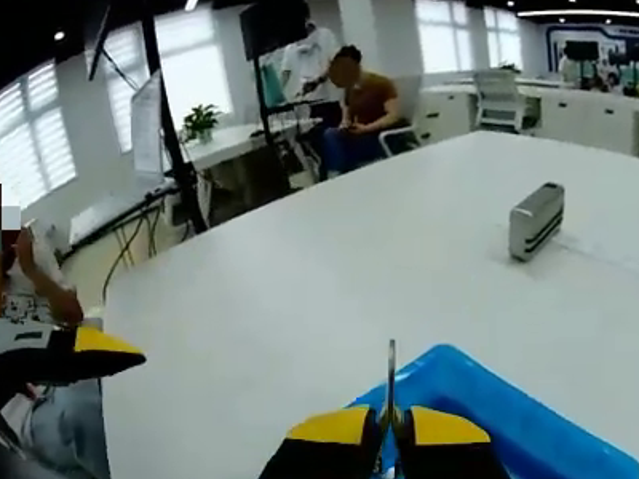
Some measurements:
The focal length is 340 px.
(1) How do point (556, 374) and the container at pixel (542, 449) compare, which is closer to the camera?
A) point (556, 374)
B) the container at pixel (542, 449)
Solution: B
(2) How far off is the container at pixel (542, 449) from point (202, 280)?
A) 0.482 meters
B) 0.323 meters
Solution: A
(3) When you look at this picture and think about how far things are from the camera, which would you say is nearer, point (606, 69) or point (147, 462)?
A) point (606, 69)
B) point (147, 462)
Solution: B
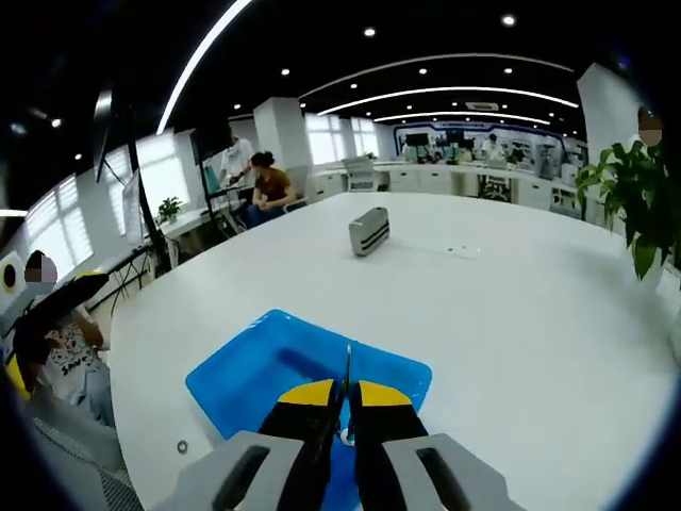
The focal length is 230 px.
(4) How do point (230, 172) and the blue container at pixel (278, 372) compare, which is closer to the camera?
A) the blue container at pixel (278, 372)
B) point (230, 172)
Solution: A
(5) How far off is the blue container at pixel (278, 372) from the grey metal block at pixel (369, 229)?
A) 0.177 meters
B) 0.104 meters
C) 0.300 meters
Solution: C
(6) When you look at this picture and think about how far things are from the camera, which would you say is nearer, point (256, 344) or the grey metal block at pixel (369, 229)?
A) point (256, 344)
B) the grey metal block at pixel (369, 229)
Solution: A
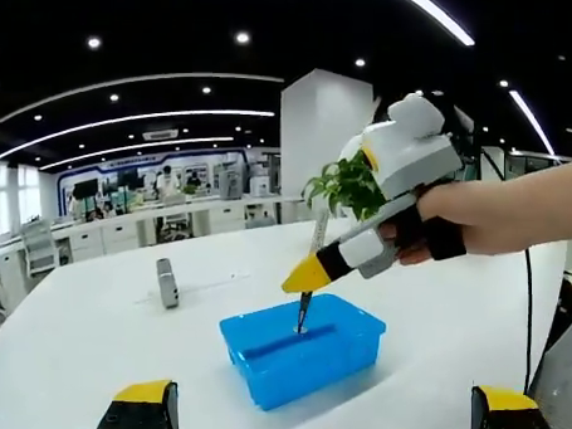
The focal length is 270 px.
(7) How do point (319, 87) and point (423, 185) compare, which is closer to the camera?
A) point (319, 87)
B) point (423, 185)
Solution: B
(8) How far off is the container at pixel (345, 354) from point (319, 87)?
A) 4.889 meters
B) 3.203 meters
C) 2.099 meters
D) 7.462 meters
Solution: B
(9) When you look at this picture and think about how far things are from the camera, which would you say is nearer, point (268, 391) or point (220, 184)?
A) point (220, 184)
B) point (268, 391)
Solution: B
